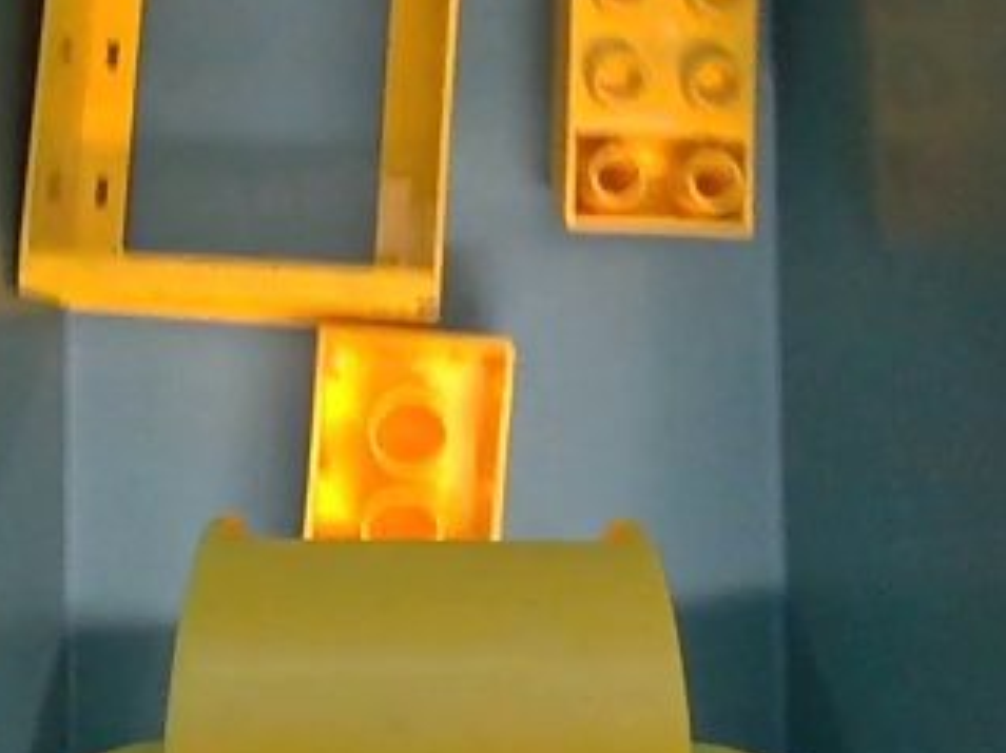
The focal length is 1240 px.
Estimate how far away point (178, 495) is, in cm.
21.8
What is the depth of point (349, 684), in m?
0.07
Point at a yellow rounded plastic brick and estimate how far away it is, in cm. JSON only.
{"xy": [428, 716], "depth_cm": 7.3}
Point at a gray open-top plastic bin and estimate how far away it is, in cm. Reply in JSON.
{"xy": [979, 242], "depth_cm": 15.2}
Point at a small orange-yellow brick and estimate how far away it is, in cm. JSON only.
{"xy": [412, 438], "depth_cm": 19.7}
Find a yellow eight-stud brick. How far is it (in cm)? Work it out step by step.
Pixel: (665, 33)
Edges: (561, 43), (758, 47)
Size in pixels = √((758 − 561)² + (47 − 43)²) = 197 px
Actual size ≈ 3.3 cm
Distance from the camera = focal length × actual size / size in pixels = 1240 × 3.3 / 197 = 20.8 cm
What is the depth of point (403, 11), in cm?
22.0
